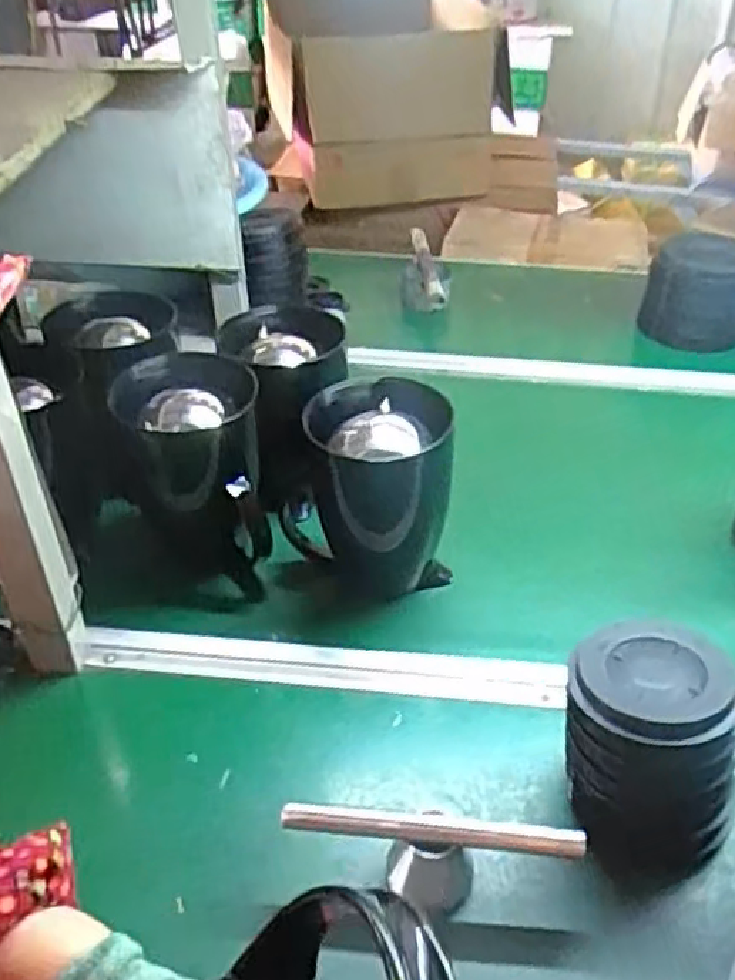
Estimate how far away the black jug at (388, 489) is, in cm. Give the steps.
Edges: (378, 377), (378, 600)
Physical span ≈ 20.7 cm
Span in the image = 600 - 377 = 223 px
Focal length ≈ 870 px
Depth = focal length · physical span / span in the image = 870 · 20.7 / 223 = 80.8 cm
